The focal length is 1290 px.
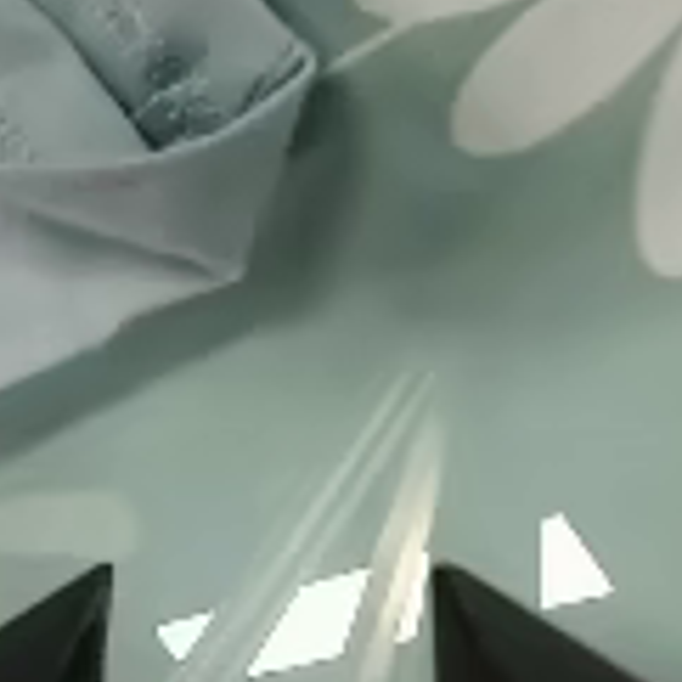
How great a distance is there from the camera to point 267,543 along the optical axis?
264 mm

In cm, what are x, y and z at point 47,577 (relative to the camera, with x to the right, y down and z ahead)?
(-6.8, 5.5, 29.8)

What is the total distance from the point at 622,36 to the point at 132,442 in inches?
5.15

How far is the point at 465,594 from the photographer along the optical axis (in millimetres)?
181

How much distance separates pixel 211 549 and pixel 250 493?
0.070ft

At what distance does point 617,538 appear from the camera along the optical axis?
22.8 centimetres

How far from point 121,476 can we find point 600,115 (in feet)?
0.43

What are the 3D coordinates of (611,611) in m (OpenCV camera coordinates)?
(0.049, 0.049, 0.237)

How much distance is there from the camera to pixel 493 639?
16.6 cm

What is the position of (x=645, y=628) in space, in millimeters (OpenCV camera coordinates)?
(55, 52, 237)

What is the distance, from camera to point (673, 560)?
226mm

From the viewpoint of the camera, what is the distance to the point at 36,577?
0.30m

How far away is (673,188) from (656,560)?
70mm

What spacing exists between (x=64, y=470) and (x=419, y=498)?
8.2 centimetres

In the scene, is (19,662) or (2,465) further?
(2,465)

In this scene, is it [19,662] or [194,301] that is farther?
[194,301]

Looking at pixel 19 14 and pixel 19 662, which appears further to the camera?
pixel 19 14

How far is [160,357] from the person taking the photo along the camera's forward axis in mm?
248

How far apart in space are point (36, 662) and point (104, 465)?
0.389 feet

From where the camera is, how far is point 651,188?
0.634 feet

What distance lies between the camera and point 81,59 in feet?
0.70
